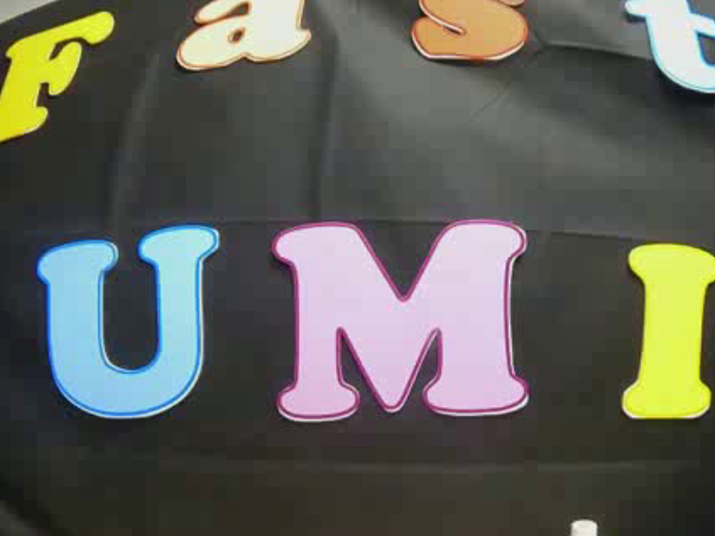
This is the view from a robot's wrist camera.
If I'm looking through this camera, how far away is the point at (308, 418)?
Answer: 75.9 centimetres
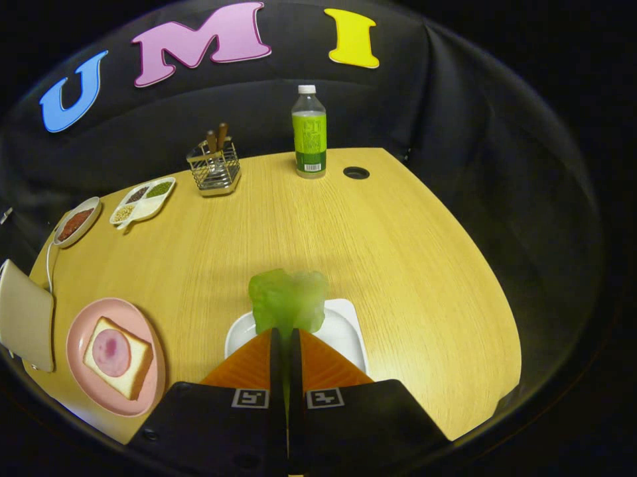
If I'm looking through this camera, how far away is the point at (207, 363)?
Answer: 16.6 centimetres
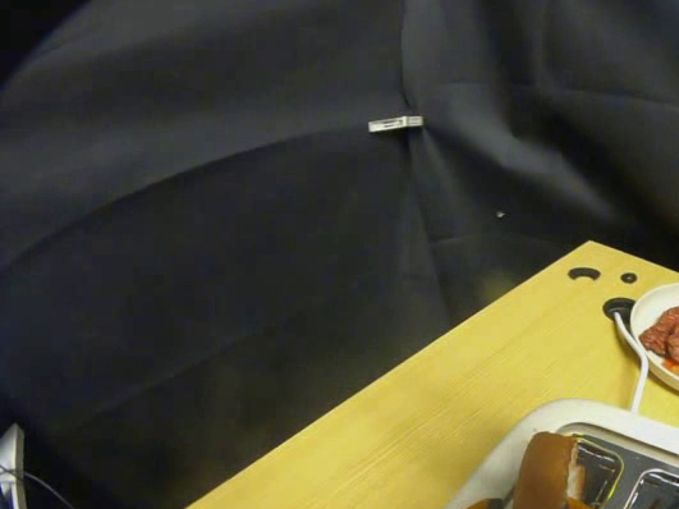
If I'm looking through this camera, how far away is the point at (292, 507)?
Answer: 29.8 centimetres
